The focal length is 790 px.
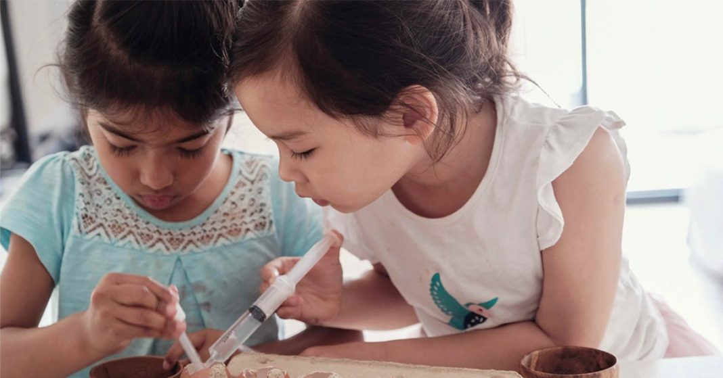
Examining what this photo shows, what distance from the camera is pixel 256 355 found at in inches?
27.5

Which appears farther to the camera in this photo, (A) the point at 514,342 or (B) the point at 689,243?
(B) the point at 689,243

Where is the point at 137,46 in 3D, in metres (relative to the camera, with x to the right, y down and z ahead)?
(-0.23, -0.15, 0.83)

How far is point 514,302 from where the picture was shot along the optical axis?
0.89 metres

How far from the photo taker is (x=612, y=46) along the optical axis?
314 cm

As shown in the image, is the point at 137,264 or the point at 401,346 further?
the point at 137,264

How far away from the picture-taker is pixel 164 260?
3.24ft

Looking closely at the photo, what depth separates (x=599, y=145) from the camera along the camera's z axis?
2.66ft

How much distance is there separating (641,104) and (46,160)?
2.82 meters

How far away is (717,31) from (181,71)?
2.95 meters

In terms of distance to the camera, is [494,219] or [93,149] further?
[93,149]

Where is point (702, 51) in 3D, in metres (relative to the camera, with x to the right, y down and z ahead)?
(1.39, -0.56, 3.24)

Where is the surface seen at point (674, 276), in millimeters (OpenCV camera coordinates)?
(947, 266, 2400)

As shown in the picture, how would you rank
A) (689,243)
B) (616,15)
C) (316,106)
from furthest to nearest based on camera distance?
1. (616,15)
2. (689,243)
3. (316,106)

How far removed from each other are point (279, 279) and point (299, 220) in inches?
8.9

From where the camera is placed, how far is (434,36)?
74 centimetres

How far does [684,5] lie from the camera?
3164mm

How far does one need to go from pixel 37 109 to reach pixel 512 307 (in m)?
3.14

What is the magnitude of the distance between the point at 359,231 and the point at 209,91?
269 mm

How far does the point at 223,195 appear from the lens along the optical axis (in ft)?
3.34

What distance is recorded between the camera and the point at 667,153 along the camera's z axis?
364 centimetres

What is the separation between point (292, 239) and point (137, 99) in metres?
0.30

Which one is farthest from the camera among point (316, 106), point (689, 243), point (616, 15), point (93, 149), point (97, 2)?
point (616, 15)
